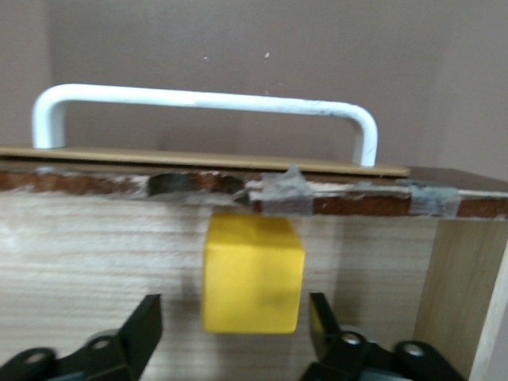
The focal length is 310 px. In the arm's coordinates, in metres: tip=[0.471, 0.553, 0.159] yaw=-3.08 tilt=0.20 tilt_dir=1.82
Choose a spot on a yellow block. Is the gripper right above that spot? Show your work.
Yellow block: at (253, 274)
Going straight down, the gripper lands at: (235, 303)
Error right in the image ~ 0.010 m
Error up in the image ~ 0.026 m
Image right, in the arm's axes = (cos(yaw), sin(yaw)) = (cos(-3.08), sin(-3.08)) = (-0.998, -0.062)
Image up, in the arm's axes = (-sin(yaw), cos(yaw)) = (0.062, -0.998)
Move = error right * image right + error up * image up = 0.010 * (-0.998, -0.062) + 0.026 * (0.062, -0.998) = (-0.008, -0.027) m
Target = tip + move = (0.471, 0.553) + (-0.008, -0.027) = (0.463, 0.526) m
Length of the move = sqrt((-0.008)**2 + (-0.027)**2) = 0.028 m
Lined up (within 0.02 m)? 0.028 >= 0.02, so no
